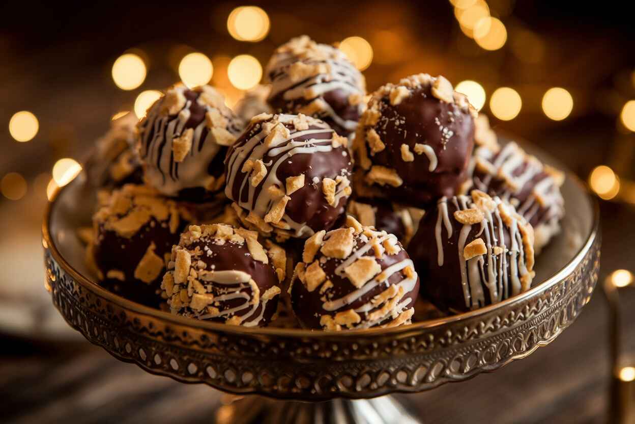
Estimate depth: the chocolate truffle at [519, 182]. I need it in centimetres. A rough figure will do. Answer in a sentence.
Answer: The chocolate truffle at [519, 182] has a depth from the camera of 29 cm.
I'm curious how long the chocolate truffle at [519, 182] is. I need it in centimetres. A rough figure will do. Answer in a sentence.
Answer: A ruler laid along the chocolate truffle at [519, 182] would read about 4 cm.
